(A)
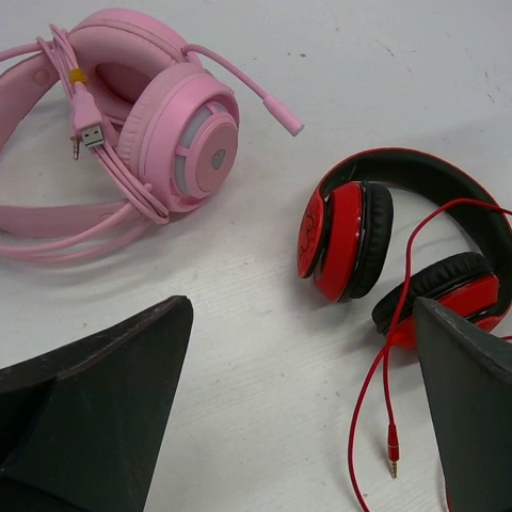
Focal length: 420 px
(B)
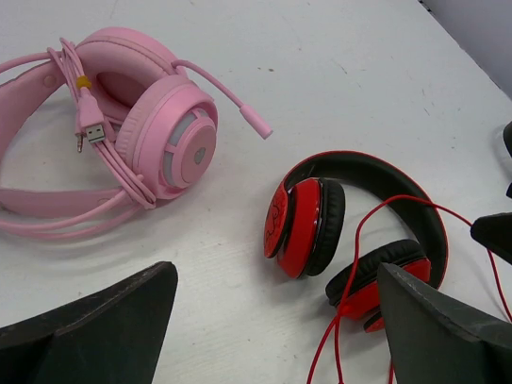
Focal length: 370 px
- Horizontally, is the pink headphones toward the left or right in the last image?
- left
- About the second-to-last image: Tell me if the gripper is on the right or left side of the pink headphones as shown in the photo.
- right
